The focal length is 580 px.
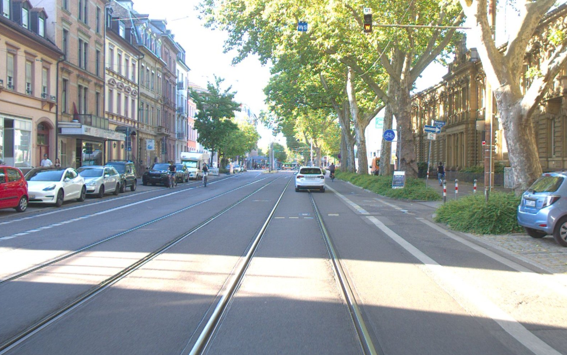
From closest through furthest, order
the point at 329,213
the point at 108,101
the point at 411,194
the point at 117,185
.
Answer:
the point at 329,213 → the point at 411,194 → the point at 117,185 → the point at 108,101

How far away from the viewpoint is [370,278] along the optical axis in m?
7.89

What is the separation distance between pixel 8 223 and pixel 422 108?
63478mm

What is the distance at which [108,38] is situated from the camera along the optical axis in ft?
166

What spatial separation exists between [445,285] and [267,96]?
6885 centimetres

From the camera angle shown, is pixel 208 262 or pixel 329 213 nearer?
pixel 208 262

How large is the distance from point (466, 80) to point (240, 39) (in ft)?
89.0

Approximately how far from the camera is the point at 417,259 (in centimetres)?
974

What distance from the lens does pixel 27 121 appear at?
35.1 m

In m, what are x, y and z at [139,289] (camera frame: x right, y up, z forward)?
(-1.75, -1.30, 7.24)

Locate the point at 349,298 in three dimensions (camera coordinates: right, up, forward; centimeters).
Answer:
(77, -135, 681)

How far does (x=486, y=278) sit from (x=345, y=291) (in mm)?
2390

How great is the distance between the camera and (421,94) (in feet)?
241

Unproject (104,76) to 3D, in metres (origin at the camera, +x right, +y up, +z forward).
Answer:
(-15.08, 8.10, 49.66)

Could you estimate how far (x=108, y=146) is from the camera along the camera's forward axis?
50.8 metres

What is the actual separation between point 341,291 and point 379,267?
1896mm

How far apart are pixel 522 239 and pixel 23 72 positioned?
1206 inches

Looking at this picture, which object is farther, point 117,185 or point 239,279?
point 117,185

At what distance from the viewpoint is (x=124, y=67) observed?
55.5 metres

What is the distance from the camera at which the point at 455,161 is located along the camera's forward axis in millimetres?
56750

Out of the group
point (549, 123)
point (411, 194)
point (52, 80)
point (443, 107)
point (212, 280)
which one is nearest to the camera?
point (212, 280)

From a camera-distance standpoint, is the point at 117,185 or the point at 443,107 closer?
the point at 117,185

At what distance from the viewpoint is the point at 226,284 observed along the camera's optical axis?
7542 millimetres
